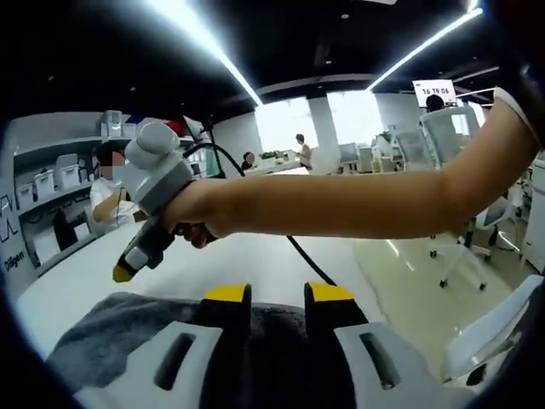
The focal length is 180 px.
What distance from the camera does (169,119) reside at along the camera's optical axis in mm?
3546

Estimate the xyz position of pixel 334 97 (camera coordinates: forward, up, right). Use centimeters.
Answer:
(472.5, 327.1, 178.7)

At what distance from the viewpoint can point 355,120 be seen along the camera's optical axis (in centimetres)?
478.2

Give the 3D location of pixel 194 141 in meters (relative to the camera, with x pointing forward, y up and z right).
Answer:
(1.494, 0.580, -0.755)

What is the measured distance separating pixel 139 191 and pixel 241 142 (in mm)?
5457

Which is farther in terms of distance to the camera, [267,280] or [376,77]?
[376,77]

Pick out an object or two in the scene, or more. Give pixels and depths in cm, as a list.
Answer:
- desk (247, 264): 23.2 cm

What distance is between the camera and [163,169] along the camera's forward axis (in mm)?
142

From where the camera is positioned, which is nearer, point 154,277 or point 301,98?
point 154,277

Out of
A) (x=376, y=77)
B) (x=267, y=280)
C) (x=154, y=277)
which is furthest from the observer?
(x=376, y=77)

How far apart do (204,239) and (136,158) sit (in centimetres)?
11.1

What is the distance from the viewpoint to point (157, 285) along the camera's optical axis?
204 mm

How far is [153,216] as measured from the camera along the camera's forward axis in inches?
5.84

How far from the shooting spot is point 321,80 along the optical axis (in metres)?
4.184

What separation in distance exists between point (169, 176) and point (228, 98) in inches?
193.29

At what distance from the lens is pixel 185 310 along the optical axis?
144mm

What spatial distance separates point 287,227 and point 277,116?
18.200ft

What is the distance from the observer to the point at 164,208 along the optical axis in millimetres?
148
